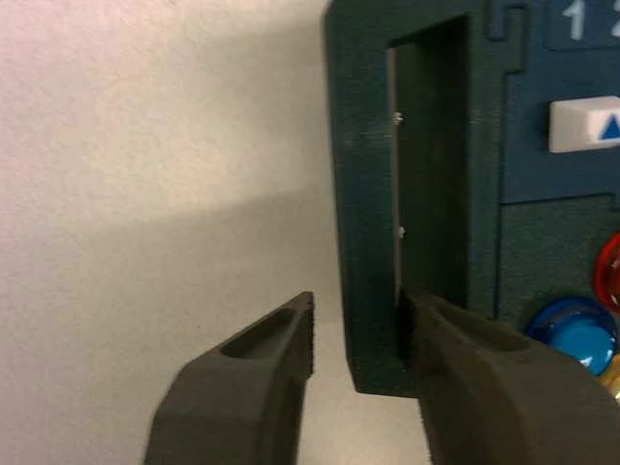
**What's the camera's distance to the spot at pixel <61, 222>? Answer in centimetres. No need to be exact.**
19

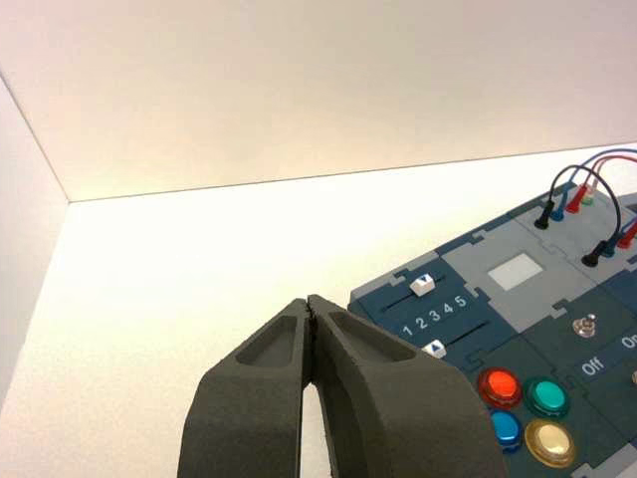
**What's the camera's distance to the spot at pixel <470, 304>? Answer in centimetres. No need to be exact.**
40

